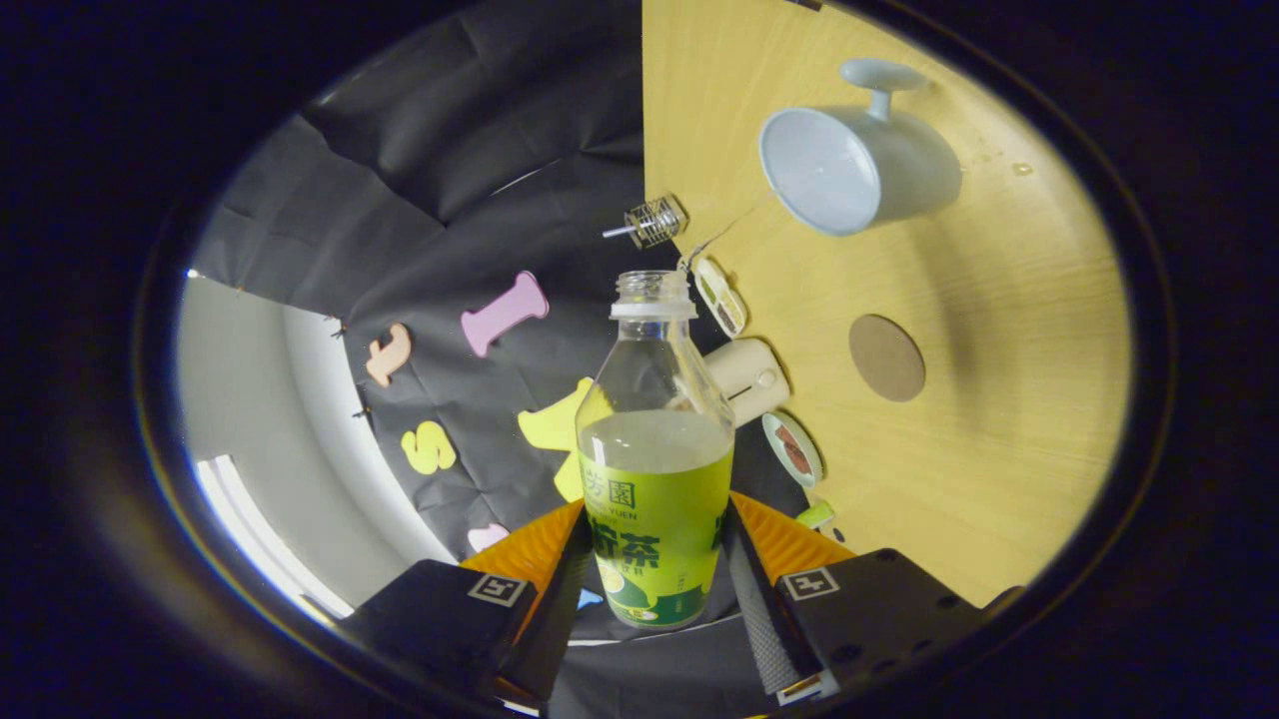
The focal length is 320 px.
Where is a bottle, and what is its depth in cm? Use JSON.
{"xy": [654, 412], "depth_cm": 10.2}
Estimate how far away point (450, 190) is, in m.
0.682
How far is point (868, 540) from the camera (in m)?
0.515
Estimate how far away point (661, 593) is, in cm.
10.4
